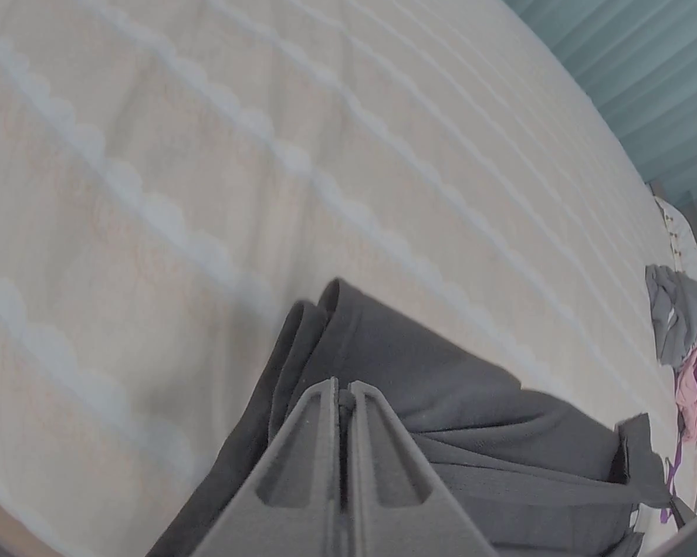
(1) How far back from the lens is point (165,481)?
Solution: ~4.1 in
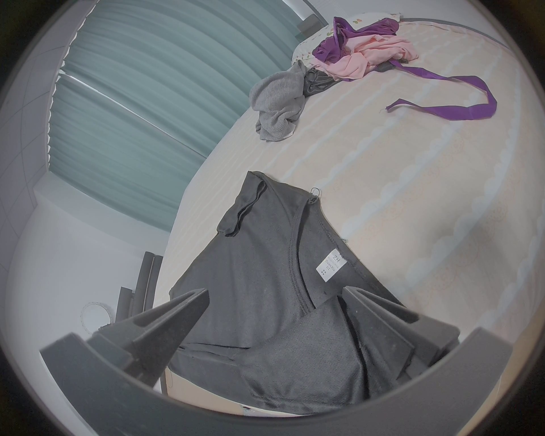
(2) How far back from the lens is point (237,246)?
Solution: ~10.8 in
